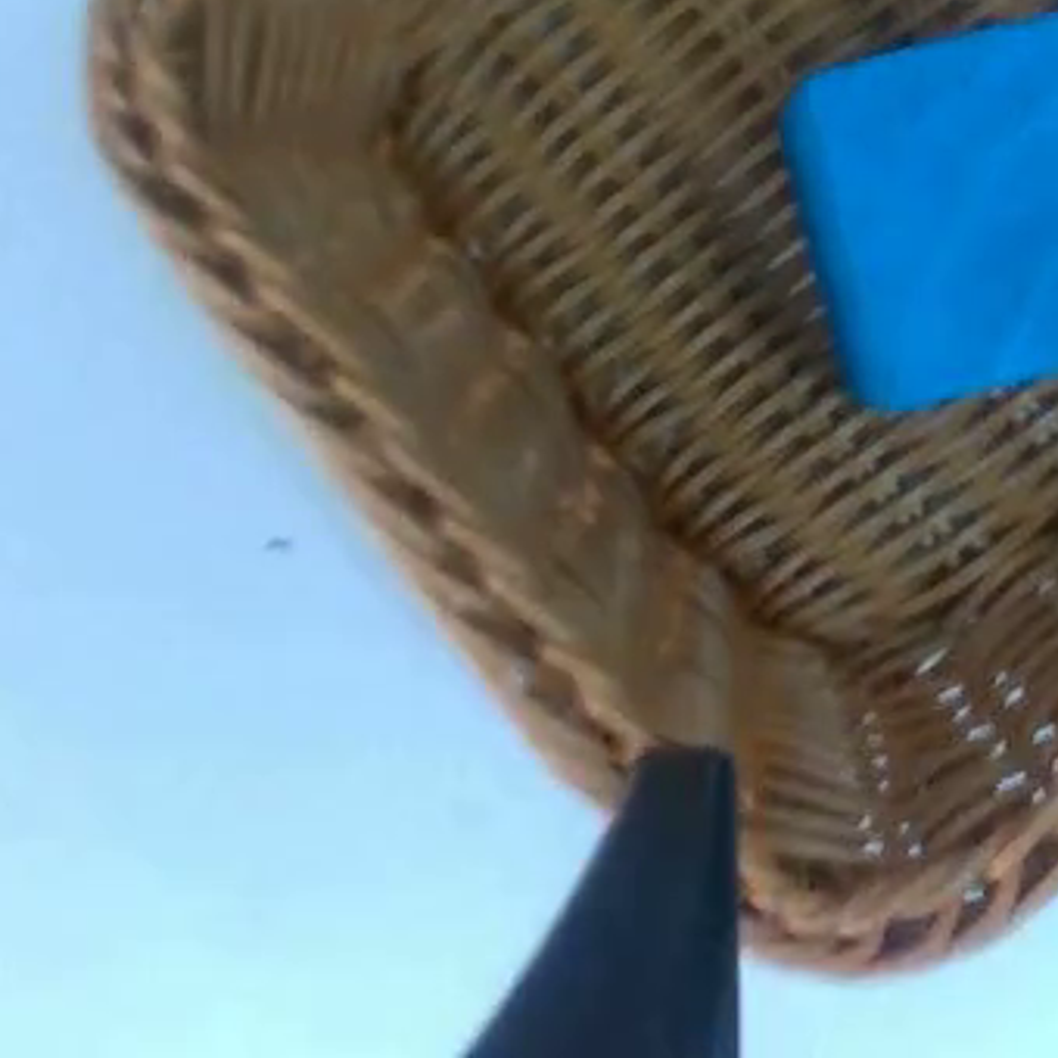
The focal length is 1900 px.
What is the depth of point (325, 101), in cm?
30.7
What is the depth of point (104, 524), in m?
0.339
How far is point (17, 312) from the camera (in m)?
0.338
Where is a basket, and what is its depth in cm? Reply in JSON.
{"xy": [421, 387], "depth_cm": 28.9}
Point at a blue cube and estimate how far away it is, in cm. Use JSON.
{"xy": [1003, 203], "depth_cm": 27.0}
